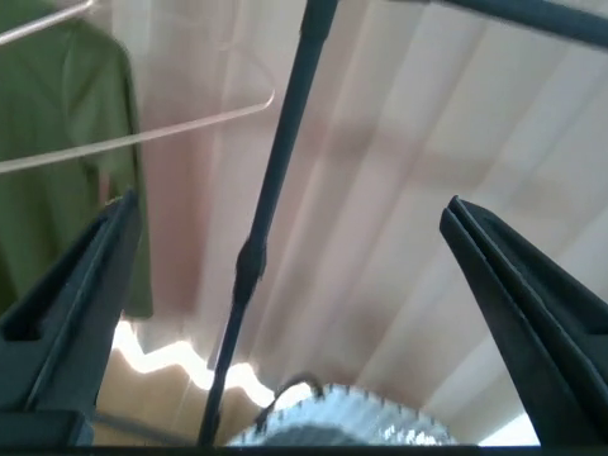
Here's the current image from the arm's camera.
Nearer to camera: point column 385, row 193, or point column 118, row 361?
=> point column 385, row 193
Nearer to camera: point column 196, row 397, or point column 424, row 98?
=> point column 424, row 98
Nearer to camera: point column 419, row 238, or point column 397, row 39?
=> point column 397, row 39
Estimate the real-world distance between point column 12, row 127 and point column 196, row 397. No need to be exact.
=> 80cm
